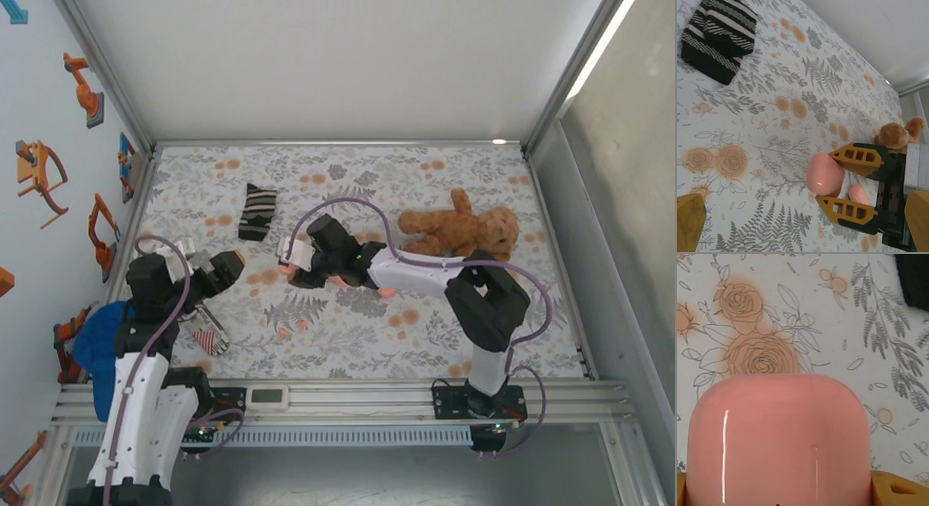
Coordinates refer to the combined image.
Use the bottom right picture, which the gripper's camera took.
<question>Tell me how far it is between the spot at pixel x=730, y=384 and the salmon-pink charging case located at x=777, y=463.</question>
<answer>about 2.1 centimeters</answer>
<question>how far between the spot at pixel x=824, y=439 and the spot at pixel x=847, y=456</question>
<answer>about 0.7 centimeters</answer>
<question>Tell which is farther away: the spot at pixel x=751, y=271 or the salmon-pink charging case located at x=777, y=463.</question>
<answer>the spot at pixel x=751, y=271</answer>
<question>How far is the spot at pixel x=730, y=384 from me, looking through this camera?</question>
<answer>about 8.3 centimeters</answer>
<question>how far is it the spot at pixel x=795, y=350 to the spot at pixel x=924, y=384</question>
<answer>about 8.5 centimeters</answer>
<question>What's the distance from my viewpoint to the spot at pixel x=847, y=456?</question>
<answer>about 8.2 centimeters</answer>
